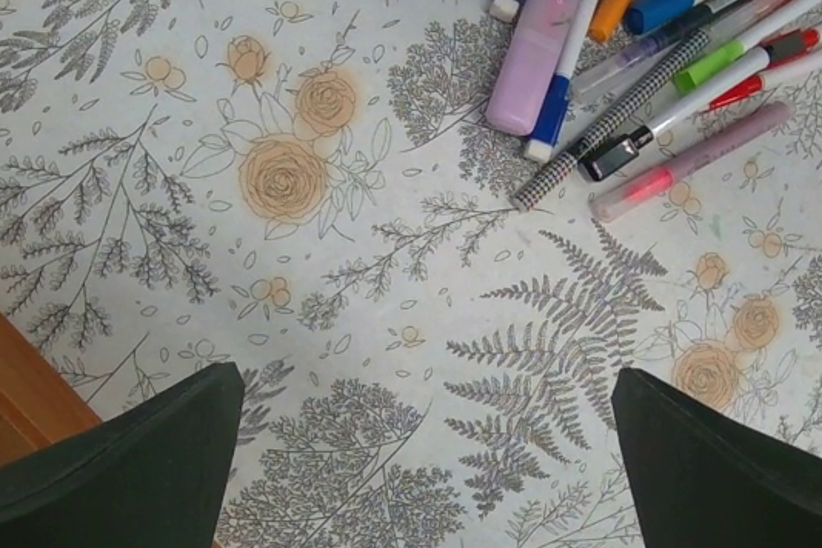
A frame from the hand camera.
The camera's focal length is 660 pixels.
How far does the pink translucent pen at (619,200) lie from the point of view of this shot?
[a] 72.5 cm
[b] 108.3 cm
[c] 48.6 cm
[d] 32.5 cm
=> d
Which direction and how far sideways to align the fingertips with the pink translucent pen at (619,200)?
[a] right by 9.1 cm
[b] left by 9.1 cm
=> a
